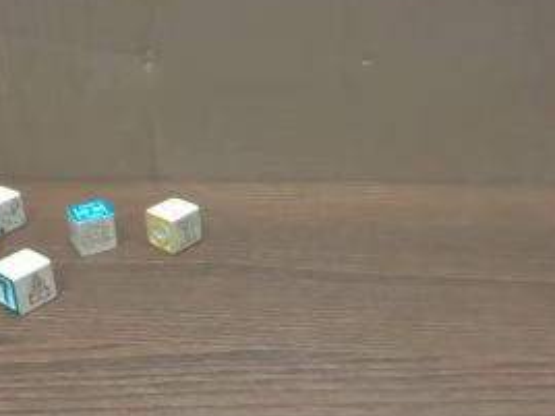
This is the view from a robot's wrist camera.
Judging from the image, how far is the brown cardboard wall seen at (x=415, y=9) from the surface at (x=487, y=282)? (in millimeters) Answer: approximately 240 millimeters
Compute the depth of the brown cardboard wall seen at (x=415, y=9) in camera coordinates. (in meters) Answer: approximately 0.571 meters
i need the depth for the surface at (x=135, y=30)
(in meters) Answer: approximately 0.594 meters
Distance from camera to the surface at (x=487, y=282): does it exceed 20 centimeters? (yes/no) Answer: yes
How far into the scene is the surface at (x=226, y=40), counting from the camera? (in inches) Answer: approximately 23.3 inches
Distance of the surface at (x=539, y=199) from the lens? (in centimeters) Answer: approximately 60.0 centimeters
